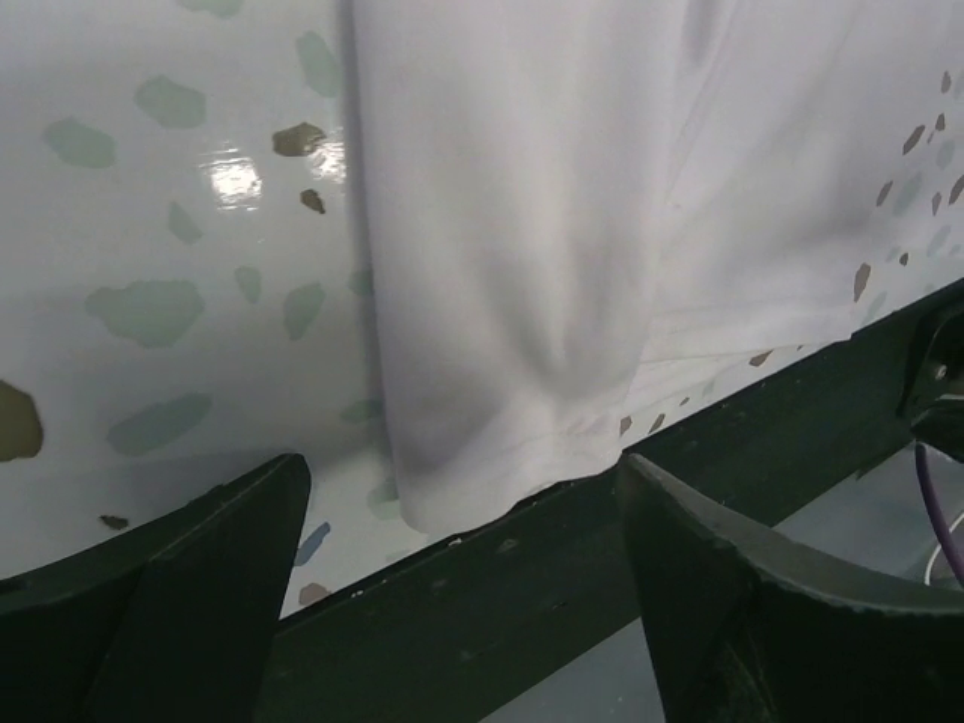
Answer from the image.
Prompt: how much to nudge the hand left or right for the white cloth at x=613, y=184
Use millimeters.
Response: Right 43 millimeters

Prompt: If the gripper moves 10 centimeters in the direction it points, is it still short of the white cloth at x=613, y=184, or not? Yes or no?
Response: No

